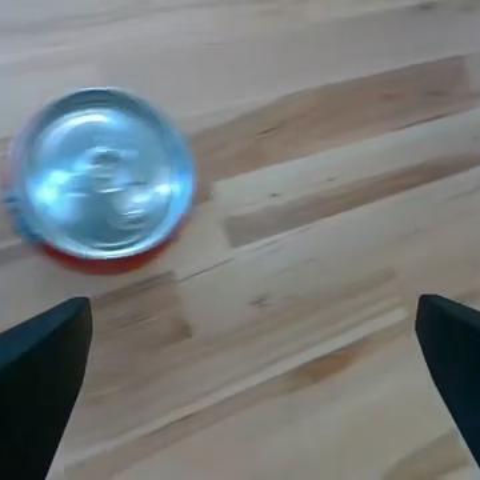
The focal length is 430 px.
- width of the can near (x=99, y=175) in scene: 6.0 cm
